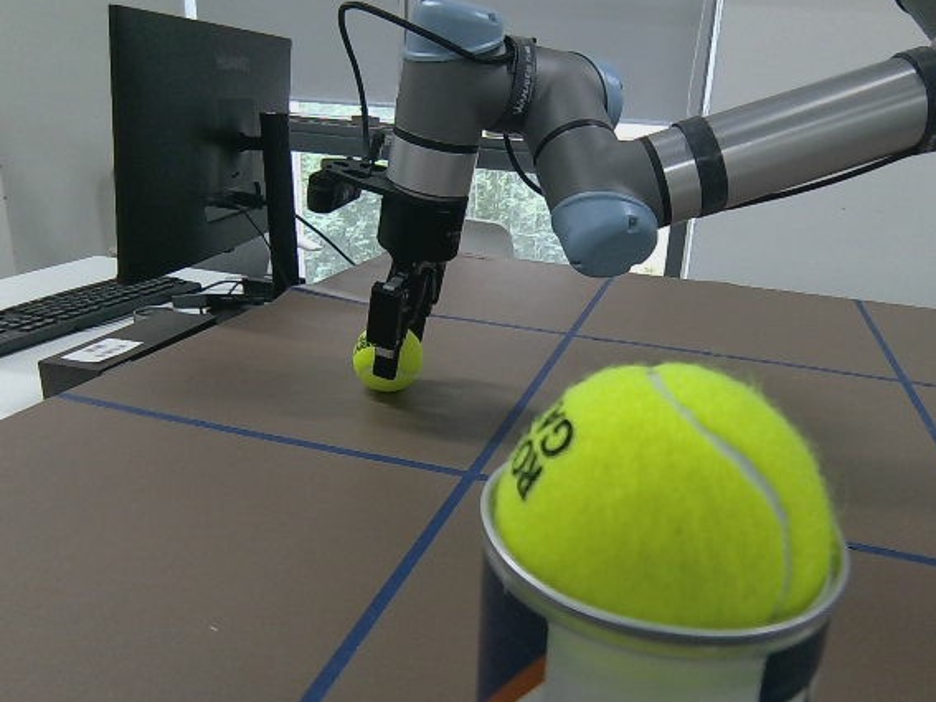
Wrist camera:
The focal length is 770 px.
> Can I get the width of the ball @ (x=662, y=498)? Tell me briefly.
6.5 centimetres wide.
